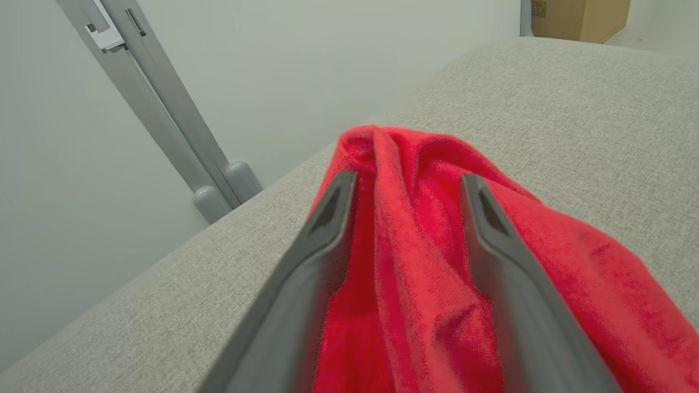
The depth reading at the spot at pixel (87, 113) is 0.470 m.
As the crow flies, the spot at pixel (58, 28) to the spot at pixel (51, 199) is 0.200 m.
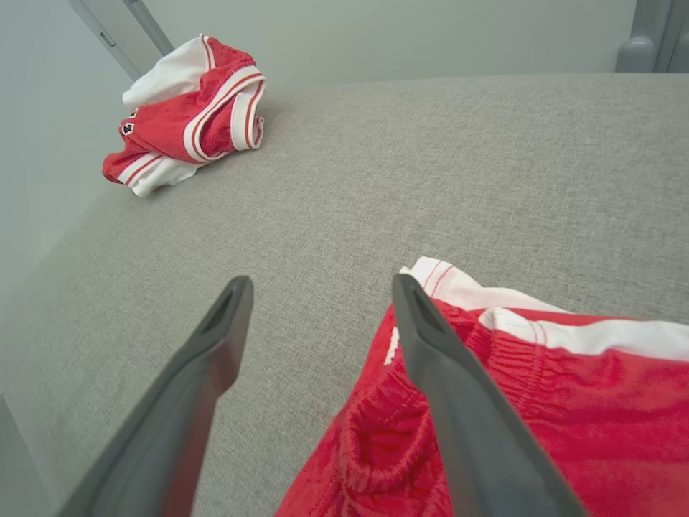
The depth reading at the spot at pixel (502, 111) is 0.257 m.
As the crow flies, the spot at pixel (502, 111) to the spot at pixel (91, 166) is 0.782 m.
